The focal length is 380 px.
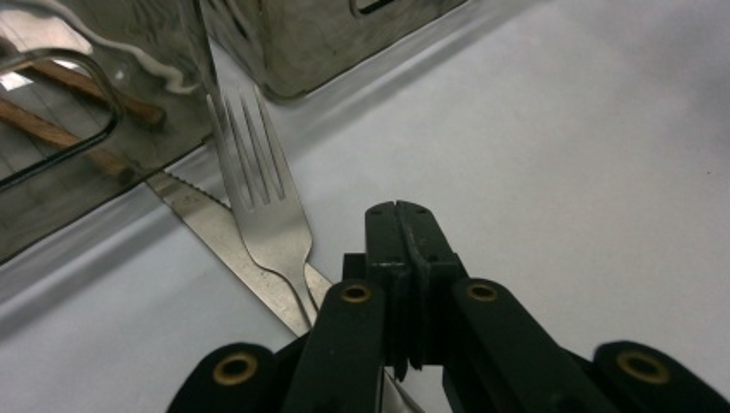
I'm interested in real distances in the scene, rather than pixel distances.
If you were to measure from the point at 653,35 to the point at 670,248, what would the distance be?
14.7 cm

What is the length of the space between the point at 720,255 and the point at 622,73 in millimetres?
107

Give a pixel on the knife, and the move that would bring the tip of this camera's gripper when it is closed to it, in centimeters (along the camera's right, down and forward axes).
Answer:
[207, 226], offset (-6.6, 0.0, 2.0)

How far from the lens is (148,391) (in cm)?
11.1

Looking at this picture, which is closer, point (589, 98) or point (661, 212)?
point (661, 212)

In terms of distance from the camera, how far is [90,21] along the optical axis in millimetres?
83

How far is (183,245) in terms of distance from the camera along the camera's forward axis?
0.13 meters

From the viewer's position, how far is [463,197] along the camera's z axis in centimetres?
15.7

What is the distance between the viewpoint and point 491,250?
0.489 ft

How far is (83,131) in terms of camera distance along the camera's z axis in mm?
133

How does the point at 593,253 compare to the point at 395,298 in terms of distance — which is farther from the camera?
the point at 593,253

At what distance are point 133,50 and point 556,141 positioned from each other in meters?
0.17

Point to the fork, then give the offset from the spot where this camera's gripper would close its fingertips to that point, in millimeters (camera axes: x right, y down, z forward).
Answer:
(266, 197), offset (-47, -11, 28)

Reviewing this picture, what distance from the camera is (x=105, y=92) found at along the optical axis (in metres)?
0.10

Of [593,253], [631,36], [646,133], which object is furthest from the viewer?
[631,36]

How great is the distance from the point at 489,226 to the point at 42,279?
0.16 m

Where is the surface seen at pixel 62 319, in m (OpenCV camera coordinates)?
(-0.094, 0.035, 0.115)

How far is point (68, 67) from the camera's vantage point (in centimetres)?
14.3

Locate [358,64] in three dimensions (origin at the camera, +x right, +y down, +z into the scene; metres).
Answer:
(-0.003, -0.067, 0.177)
